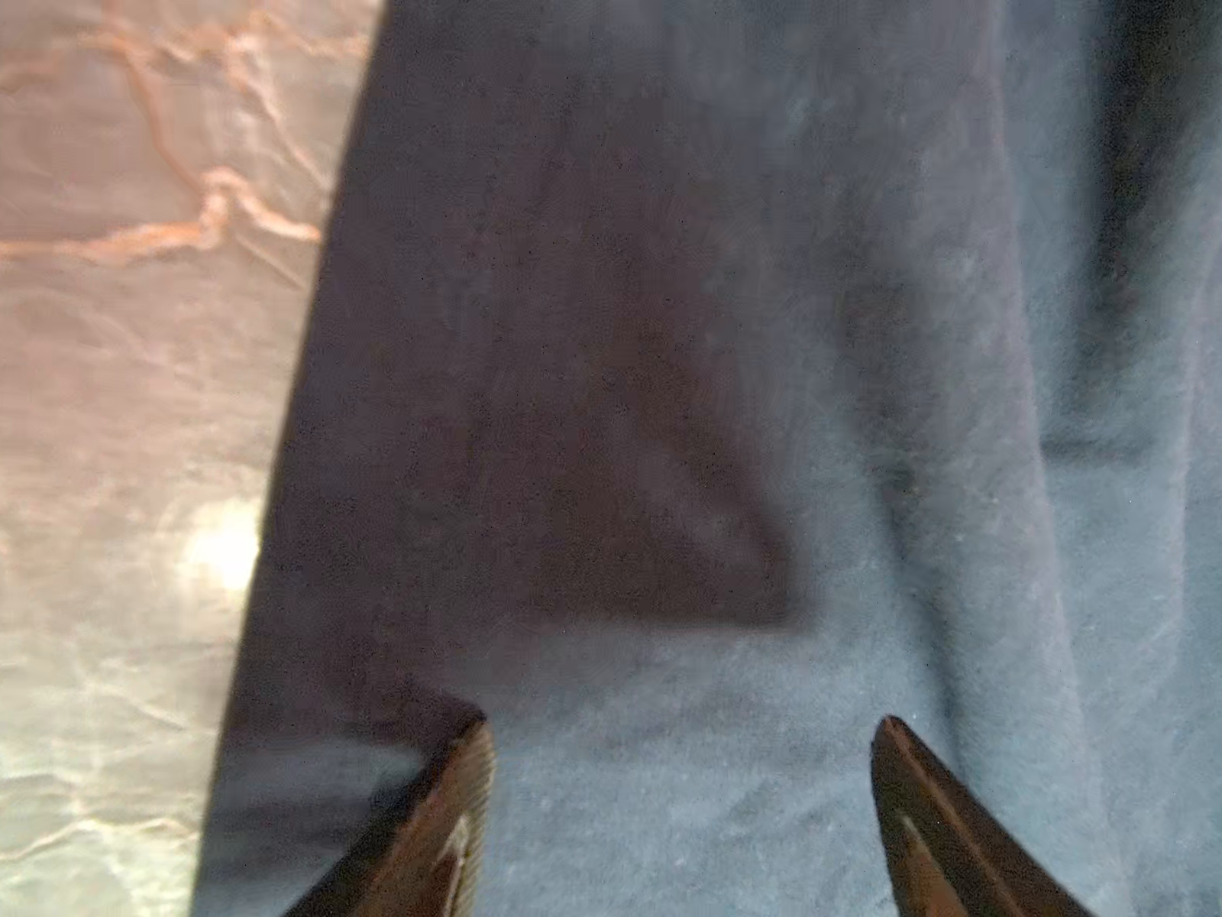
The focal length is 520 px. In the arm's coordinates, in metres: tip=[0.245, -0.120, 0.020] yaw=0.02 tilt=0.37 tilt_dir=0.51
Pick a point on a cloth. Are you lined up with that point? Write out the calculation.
Cloth: at (725, 307)
Going straight down, the gripper lands at: (658, 705)
Gap right in the picture ≈ 0.013 m
Gap up in the picture ≈ 0.074 m
Picture right, in the arm's axes = (cos(yaw), sin(yaw)) = (cos(0.02), sin(0.02)) = (1.000, 0.020)
Picture up, in the arm's axes = (-sin(yaw), cos(yaw)) = (-0.020, 1.000)
Move = gap right * picture right + gap up * picture up = 0.013 * (1.000, 0.020) + 0.074 * (-0.020, 1.000) = (0.012, 0.074) m
Target = tip + move = (0.245, -0.120) + (0.012, 0.074) = (0.257, -0.046) m
Length of the move = sqrt(0.012^2 + 0.074^2) = 0.075 m
Lined up (within 0.02 m)? 0.075 >= 0.02, so no
